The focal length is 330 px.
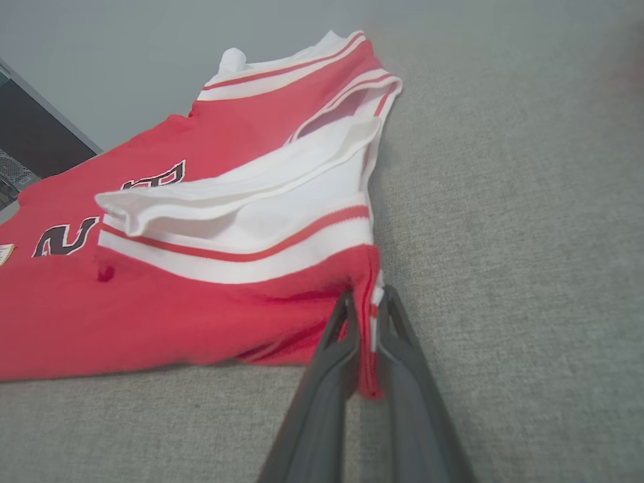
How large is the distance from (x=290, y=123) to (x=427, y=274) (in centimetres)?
13.4

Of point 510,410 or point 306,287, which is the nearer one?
point 510,410

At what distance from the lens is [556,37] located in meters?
0.16

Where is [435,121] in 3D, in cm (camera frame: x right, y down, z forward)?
(5.4, -5.8, 15.3)

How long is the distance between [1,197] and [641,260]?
1.42 meters

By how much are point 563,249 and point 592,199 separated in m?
0.02

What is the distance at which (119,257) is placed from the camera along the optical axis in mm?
168

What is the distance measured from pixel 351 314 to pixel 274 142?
0.13 m

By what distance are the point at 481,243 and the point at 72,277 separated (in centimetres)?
21.9

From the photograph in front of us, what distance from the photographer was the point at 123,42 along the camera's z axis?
1.871 ft

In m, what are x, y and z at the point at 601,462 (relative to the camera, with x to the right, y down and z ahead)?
(0.061, 0.048, 0.063)

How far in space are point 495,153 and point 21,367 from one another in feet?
0.80

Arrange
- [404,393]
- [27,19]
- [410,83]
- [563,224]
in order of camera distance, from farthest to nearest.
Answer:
[27,19] > [410,83] > [563,224] > [404,393]

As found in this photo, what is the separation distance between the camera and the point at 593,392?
2.76 inches

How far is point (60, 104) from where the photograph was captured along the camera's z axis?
2.141ft

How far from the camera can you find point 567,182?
0.10 metres

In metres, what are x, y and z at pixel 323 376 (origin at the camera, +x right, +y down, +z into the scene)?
(0.001, 0.028, 0.068)

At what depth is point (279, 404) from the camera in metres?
0.11

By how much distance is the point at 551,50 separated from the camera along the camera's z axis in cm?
15.0

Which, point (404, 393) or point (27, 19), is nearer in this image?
point (404, 393)

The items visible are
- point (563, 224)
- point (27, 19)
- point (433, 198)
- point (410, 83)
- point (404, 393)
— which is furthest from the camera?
point (27, 19)

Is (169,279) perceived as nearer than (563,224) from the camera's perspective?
No

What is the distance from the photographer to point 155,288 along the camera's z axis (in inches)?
6.23
